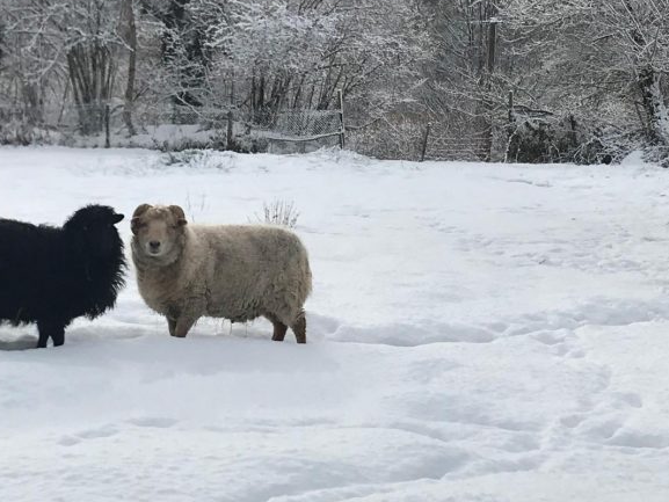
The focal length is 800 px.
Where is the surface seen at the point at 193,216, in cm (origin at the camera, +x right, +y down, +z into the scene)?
(-200, -49, 1134)

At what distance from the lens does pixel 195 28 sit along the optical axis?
24.5 meters

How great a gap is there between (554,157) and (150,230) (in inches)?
684

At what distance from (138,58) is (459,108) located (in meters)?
11.7

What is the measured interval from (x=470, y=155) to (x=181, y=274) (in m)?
20.2

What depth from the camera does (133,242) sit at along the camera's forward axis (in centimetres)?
567

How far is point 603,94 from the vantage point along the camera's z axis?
21.8 meters

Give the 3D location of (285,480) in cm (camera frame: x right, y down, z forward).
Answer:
(-21, 101, 355)

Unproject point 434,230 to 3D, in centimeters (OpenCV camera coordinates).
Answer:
(141, -30, 1128)

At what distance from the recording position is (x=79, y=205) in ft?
39.2

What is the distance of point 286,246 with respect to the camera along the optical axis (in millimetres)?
5966

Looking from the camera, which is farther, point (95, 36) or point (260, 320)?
point (95, 36)

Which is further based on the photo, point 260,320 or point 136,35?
point 136,35

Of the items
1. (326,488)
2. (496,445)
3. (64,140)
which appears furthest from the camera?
(64,140)

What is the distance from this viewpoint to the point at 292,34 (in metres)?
22.5

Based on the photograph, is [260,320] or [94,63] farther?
[94,63]

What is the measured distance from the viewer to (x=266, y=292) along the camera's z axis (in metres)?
5.86

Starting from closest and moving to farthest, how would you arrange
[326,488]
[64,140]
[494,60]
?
[326,488]
[64,140]
[494,60]

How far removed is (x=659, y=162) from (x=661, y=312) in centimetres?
1216

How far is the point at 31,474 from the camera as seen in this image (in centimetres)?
334

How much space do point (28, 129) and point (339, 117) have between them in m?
8.60

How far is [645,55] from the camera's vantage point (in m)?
19.0

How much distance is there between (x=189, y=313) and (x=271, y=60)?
1806 cm
